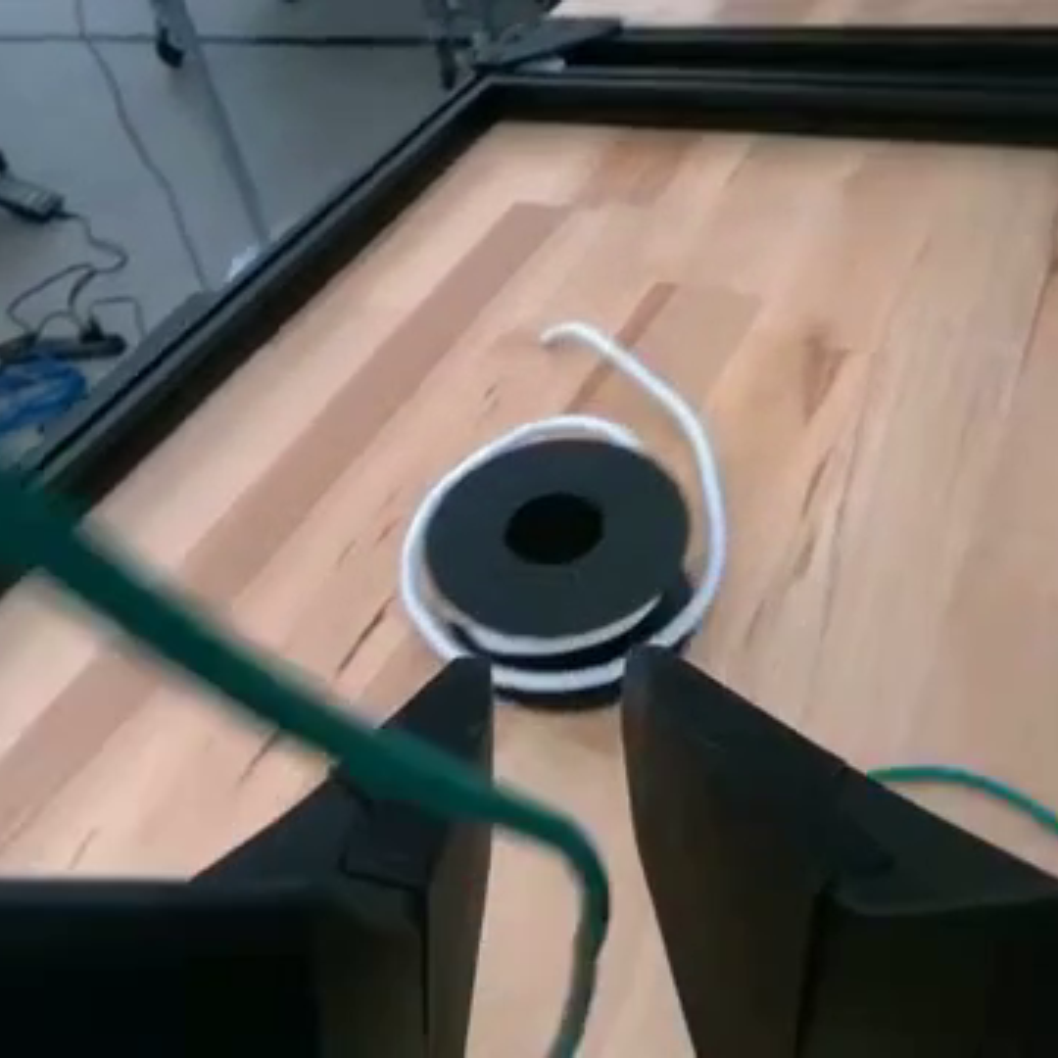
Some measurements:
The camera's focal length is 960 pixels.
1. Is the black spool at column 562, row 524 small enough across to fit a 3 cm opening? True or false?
False
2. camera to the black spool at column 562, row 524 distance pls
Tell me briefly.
It's roughly 25.1 cm from the lens.
